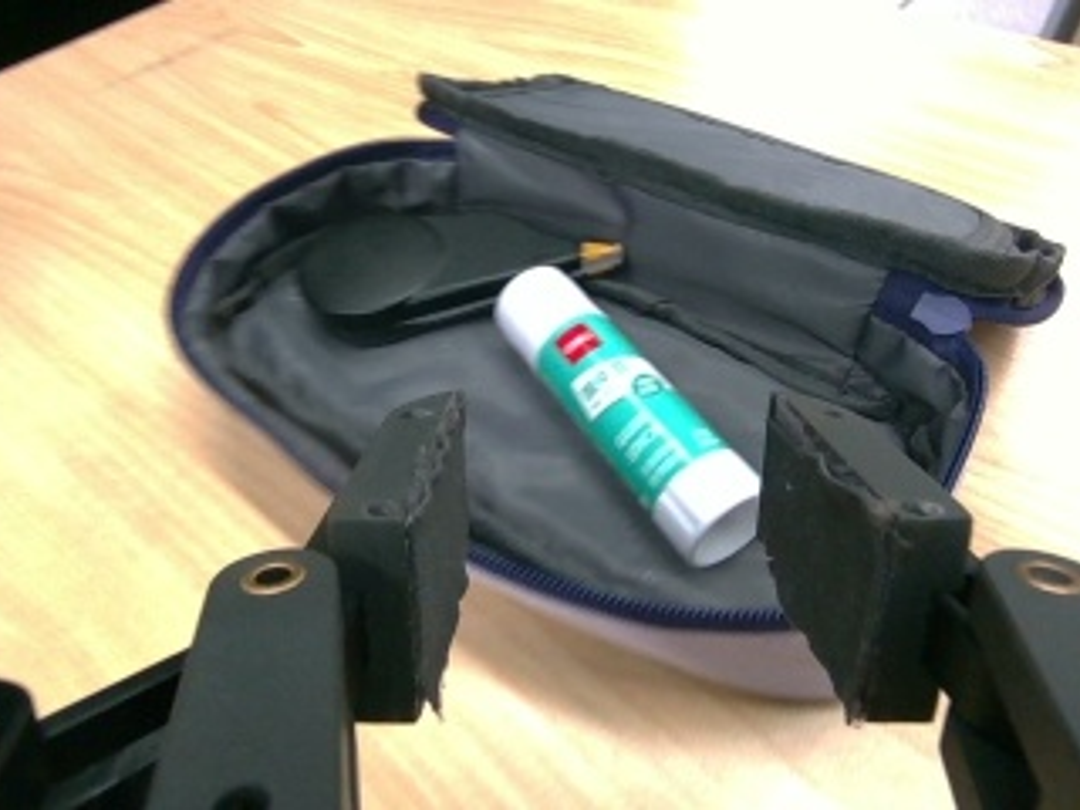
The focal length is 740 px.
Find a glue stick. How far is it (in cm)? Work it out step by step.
Location: (622, 410)
Endpoints: (594, 445), (665, 378)
Size in the image = √((665 − 594)² + (445 − 378)²) = 98 px
Actual size ≈ 2.5 cm
Depth = focal length × actual size / size in the image = 740 × 2.5 / 98 = 18.9 cm
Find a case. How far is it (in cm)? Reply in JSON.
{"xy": [855, 345], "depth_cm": 20.2}
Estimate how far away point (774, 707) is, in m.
0.163
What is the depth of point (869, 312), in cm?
19.4
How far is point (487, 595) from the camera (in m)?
0.185
